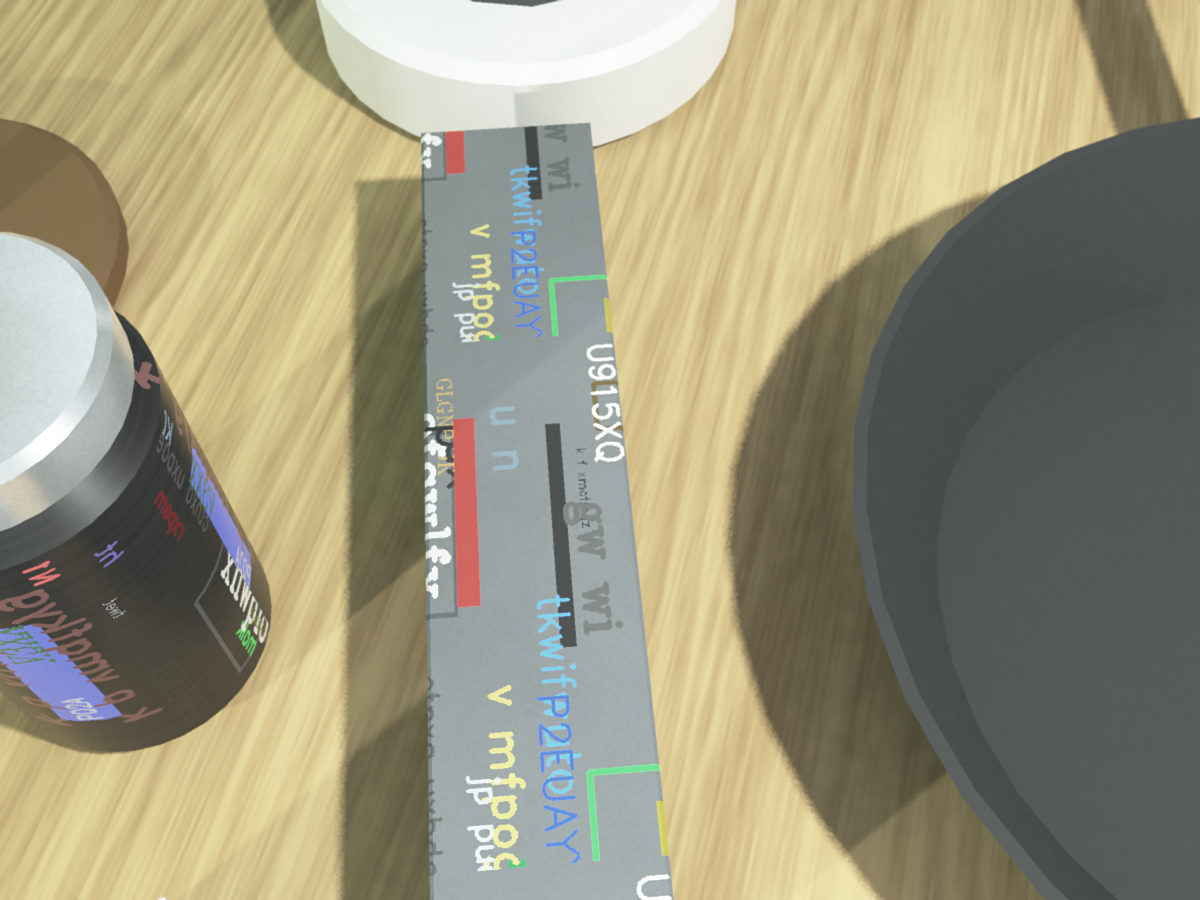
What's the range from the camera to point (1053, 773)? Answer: The depth is 11.1 inches.
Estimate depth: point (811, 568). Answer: Approximately 12.3 inches.
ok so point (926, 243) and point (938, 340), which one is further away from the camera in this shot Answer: Point (926, 243) sits farther back.
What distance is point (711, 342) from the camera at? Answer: Maybe 13.7 inches.
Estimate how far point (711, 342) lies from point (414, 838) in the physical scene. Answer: About 5.9 inches.
